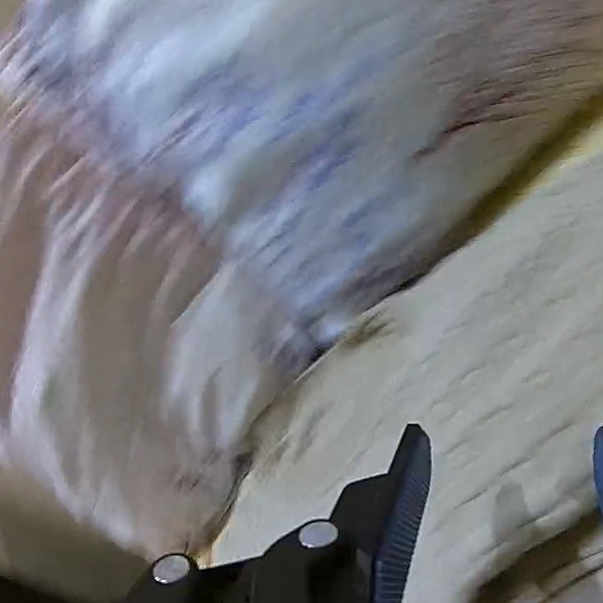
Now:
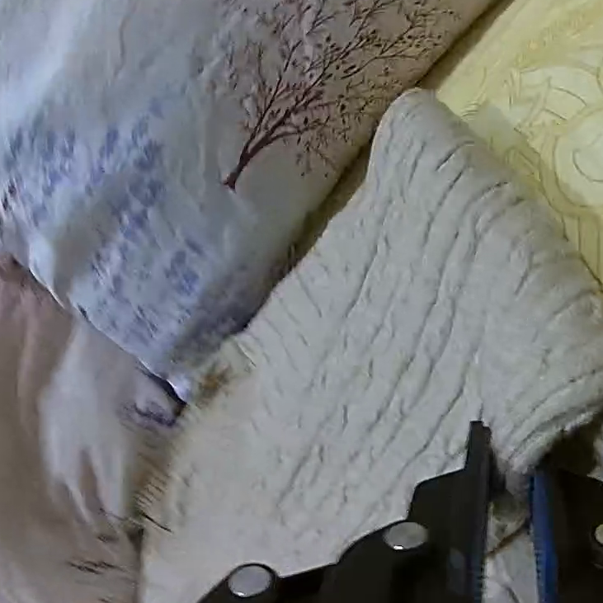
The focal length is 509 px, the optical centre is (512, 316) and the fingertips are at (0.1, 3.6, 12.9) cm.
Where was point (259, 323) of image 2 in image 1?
[425, 285]
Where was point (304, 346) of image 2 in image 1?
[469, 311]
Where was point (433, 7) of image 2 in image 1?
out of view
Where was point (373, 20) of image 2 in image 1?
[576, 30]
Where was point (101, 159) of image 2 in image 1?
[295, 110]
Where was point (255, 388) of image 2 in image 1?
[406, 344]
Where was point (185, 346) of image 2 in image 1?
[345, 296]
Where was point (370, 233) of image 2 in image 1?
[570, 213]
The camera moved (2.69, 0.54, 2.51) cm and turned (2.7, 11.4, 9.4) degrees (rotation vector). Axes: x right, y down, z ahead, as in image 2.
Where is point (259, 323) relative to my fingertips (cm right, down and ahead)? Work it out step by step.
In image 1: (425, 285)
Lens distortion: too large to triangulate
Depth ≈ 23.4 cm
Right of the camera ≈ -12.8 cm
Down from the camera ≈ 0.4 cm
Offset = (right, down, depth) - fingertips = (-12.8, 0.4, 23.4) - (0.1, 3.6, 12.9) = (-12.9, -3.2, 10.5) cm
Would the fingertips close on that exact spot? no
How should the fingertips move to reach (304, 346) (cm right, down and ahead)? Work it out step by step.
In image 1: (469, 311)
Lens distortion: too large to triangulate
Depth ≈ 20.3 cm
Right of the camera ≈ -8.8 cm
Down from the camera ≈ 1.3 cm
Offset = (right, down, depth) - fingertips = (-8.8, 1.3, 20.3) - (0.1, 3.6, 12.9) = (-8.9, -2.3, 7.4) cm
Would the fingertips close on that exact spot? no
